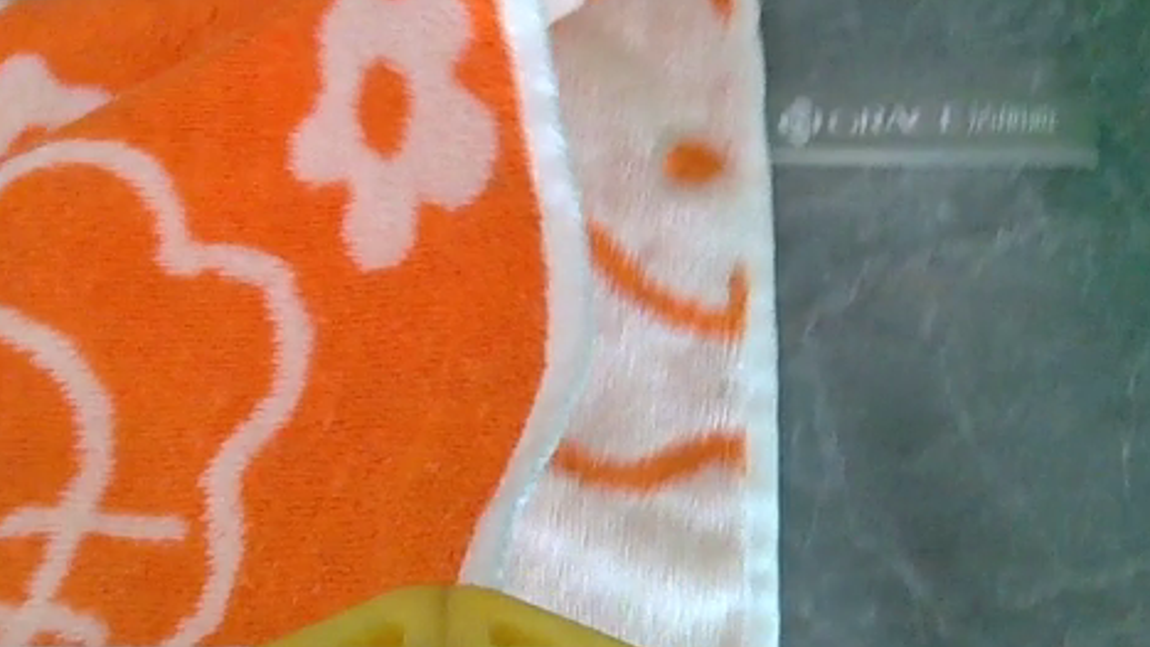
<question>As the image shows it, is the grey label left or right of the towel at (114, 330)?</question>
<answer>Right.</answer>
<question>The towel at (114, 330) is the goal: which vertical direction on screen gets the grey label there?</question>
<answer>Down.</answer>
